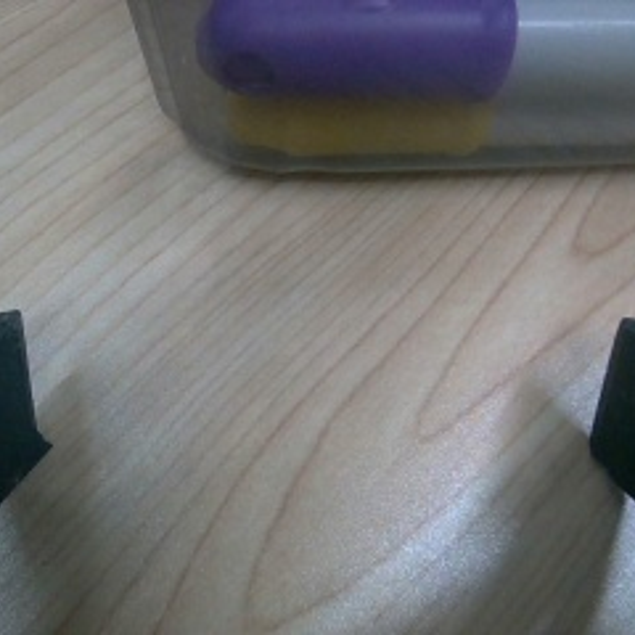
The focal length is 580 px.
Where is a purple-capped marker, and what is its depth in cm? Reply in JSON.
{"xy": [284, 46], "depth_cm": 8.6}
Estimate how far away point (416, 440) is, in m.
0.098
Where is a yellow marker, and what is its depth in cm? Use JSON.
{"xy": [292, 125], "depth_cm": 10.5}
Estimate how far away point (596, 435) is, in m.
0.095
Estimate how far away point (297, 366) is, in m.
0.103
